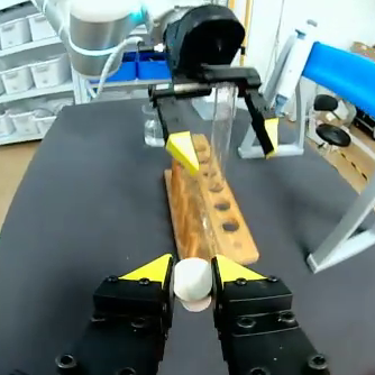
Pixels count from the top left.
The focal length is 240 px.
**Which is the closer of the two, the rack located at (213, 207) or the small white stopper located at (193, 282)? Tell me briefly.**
Closer: the small white stopper

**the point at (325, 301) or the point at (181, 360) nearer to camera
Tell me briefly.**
The point at (181, 360), it seems.

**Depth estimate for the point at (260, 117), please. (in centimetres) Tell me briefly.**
24.9 centimetres or so.

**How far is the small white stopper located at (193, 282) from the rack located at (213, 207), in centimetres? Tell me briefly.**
roughly 17.7 centimetres

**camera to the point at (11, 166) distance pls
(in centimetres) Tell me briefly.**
Looks like 164.8 centimetres.

